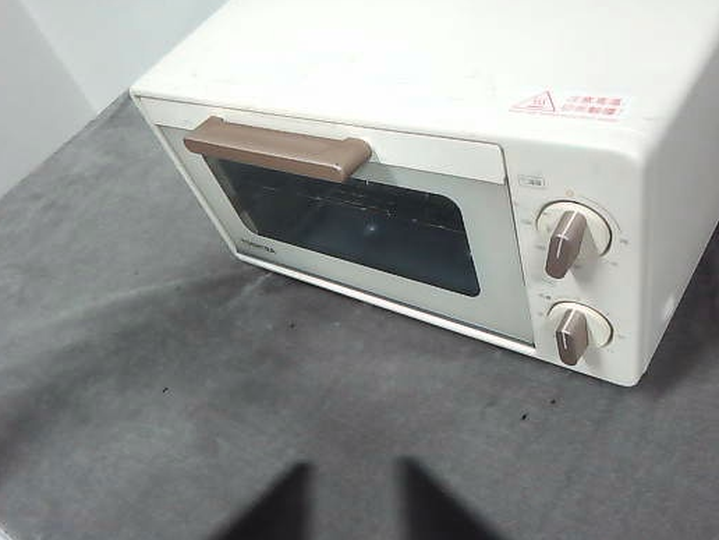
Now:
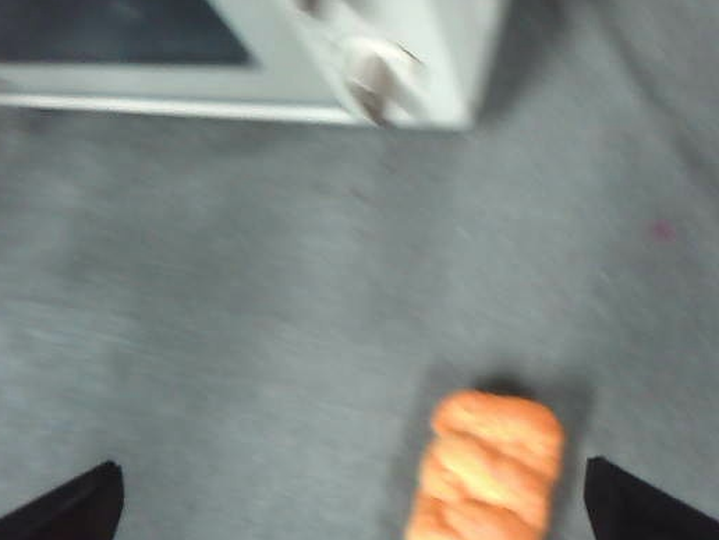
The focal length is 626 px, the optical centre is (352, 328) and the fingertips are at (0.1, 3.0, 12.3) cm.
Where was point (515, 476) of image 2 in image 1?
out of view
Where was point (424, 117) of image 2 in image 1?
[600, 373]
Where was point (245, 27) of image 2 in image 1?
[485, 270]
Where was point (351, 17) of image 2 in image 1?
[573, 288]
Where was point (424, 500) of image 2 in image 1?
out of view
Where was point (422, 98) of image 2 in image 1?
[605, 359]
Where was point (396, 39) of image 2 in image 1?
[604, 313]
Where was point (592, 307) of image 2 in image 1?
out of view
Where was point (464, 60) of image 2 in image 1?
[646, 342]
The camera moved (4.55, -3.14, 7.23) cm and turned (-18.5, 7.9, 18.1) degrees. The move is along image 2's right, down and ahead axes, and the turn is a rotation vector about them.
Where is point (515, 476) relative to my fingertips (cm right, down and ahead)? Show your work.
In image 1: out of view, so can't triangulate
Depth by eye ≈ 25.7 cm
Right of the camera = (x − centre x) × depth / focal length = (515 − 352) × 25.7 / 626 = 6.7 cm
Down from the camera = (y − centre y) × depth / focal length = (476 − 328) × 25.7 / 626 = 6.1 cm
Offset = (right, down, depth) − fingertips = (6.7, 6.1, 25.7) − (0.1, 3.0, 12.3) = (6.6, 3.1, 13.4) cm
Between the fingers? no
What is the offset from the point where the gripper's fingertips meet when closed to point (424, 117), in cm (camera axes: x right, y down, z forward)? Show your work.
In image 1: (600, 373)
Lens distortion: small
With the camera's turn undone = (600, 373) rotated by (18.5, -7.9, -18.1) degrees = (484, 105)
Shift in x = 484 − 424 = 60 px
Pixels from centre = 484 − 352 = 132 px
Depth = (focal length × move right − pixels from centre × move ahead) / shift = (626 × 4.55 − 132 × 7.23) / 60 = (2848.3 − 954.36) / 60 = 1893.94 / 60 = 31.6 cm
Right of the camera = (x − centre x) × depth / focal length = (424 − 352) × 31.6 / 626 = 3.6 cm
Down from the camera = (y − centre y) × depth / focal length = (117 − 328) × 31.6 / 626 = -10.7 cm
Offset = (right, down, depth) − fingertips = (3.6, -10.7, 31.6) − (0.1, 3.0, 12.3) = (3.5, -13.7, 19.3) cm
Between the fingers? no
